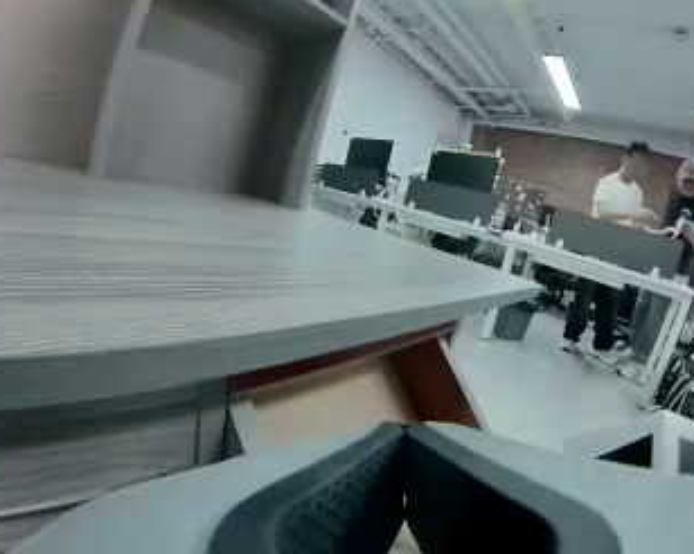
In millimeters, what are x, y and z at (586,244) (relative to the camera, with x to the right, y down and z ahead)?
(1486, -195, 1783)

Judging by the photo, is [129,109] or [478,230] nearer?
[129,109]

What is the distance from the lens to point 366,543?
3.34 inches

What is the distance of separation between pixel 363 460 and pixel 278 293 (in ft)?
0.20

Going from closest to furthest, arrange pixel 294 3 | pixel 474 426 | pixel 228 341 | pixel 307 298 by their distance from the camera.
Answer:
1. pixel 228 341
2. pixel 307 298
3. pixel 474 426
4. pixel 294 3

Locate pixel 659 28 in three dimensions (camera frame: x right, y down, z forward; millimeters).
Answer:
(2579, -2146, 1711)

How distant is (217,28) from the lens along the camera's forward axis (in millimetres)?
414

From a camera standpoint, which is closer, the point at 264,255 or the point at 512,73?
the point at 264,255

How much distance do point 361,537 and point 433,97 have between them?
210.58 inches

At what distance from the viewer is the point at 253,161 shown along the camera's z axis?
1.757 feet

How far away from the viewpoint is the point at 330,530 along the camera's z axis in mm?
75

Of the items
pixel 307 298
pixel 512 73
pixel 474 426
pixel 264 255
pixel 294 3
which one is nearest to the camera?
pixel 307 298

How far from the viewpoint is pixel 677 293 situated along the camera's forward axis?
135.1 centimetres

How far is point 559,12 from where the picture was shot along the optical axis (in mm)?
2171

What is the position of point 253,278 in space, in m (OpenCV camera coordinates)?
(-0.036, 0.001, 0.131)

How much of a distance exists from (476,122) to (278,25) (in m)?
5.53

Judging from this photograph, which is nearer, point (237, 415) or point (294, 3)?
point (237, 415)

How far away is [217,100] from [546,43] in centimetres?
389.0

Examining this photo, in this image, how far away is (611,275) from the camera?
1.65 m

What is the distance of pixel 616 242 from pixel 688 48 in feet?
7.52

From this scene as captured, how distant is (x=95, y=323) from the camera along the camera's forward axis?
2.77 inches

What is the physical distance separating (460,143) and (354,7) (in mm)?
5249

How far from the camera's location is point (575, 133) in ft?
13.20
